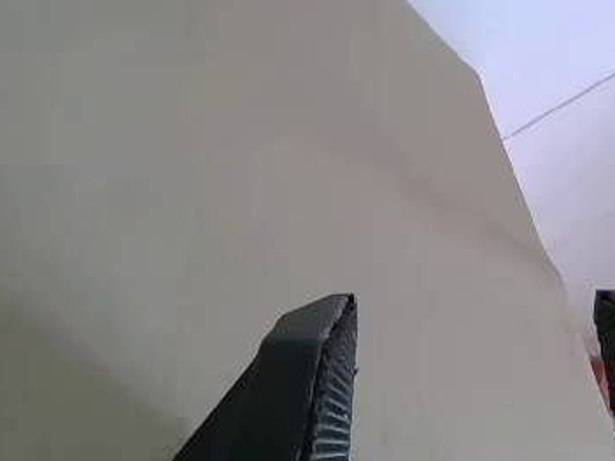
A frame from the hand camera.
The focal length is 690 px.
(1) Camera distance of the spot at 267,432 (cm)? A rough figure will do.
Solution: 7 centimetres
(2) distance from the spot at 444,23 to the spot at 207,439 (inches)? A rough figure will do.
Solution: 36 inches
